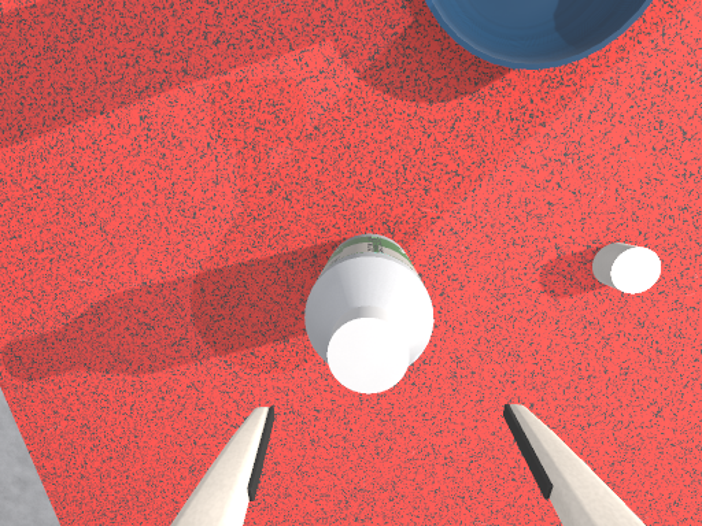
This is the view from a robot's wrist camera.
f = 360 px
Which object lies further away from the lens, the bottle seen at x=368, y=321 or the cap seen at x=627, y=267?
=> the cap
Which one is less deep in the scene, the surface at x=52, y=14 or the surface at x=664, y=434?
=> the surface at x=52, y=14
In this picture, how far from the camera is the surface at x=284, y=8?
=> 21.7 centimetres
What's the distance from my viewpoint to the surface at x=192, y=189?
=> 24.2 centimetres
